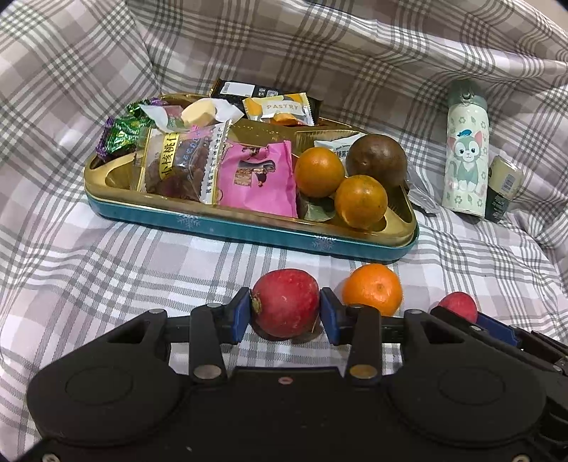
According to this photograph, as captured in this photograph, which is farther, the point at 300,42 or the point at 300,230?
the point at 300,42

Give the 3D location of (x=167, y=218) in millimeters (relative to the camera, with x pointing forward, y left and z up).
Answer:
(180, 87, 9)

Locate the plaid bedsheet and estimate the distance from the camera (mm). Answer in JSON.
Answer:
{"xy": [107, 249], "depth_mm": 163}

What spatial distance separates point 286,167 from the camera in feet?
0.67

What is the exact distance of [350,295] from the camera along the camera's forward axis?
0.527 feet

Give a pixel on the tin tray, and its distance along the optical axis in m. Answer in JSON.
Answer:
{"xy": [249, 231], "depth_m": 0.186}

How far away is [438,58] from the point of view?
0.744ft

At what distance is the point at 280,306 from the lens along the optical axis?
12.8cm

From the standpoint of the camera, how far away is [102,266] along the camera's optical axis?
15.3 centimetres

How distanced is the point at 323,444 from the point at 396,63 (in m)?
0.36

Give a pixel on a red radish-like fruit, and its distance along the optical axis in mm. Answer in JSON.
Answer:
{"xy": [286, 302], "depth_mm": 128}

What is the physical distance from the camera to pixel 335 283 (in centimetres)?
18.8

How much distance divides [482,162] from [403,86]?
150mm

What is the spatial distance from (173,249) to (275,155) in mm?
107

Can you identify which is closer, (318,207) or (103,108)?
(318,207)

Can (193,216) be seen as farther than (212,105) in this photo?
No

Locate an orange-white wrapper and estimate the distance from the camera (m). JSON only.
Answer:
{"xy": [280, 109], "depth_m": 0.278}

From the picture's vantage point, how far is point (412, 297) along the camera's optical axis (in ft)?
0.63

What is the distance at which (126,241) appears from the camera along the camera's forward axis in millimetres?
174

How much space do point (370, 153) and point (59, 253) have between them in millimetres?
270

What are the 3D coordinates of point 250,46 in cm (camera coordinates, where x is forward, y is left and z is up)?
(27.5, 4.5, 23.6)
